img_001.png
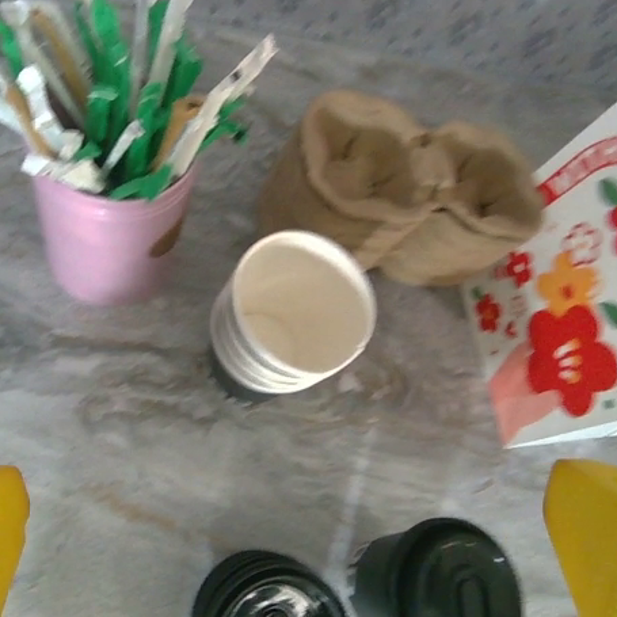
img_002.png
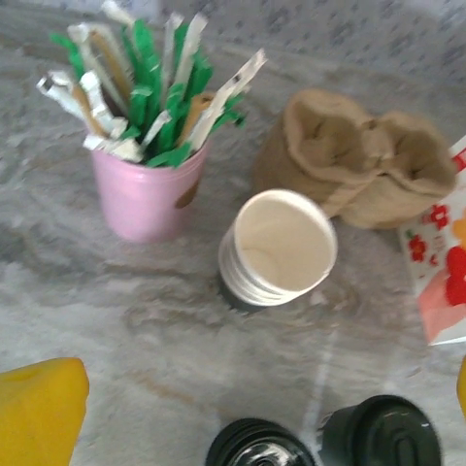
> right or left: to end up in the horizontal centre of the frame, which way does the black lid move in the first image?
left
